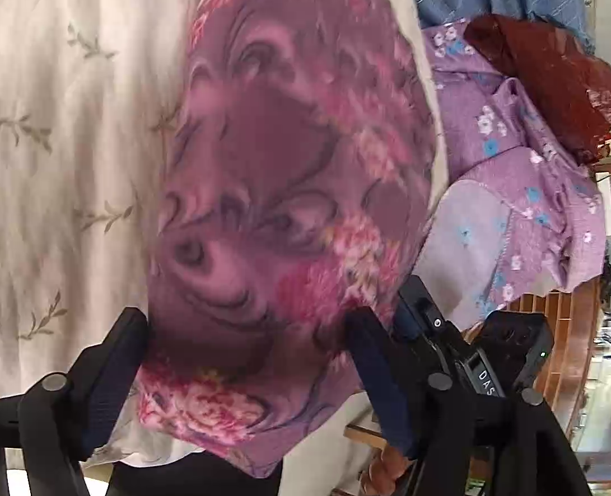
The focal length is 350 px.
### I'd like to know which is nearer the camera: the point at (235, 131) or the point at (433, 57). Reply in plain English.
It's the point at (235, 131).

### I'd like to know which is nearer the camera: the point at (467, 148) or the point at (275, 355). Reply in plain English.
It's the point at (275, 355).

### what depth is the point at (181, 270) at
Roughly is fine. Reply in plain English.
Maybe 109mm.

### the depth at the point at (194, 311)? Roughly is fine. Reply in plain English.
Approximately 108mm.

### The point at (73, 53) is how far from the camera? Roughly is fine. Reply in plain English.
Looks like 103mm.

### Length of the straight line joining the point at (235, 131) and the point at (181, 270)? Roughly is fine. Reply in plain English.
~50mm

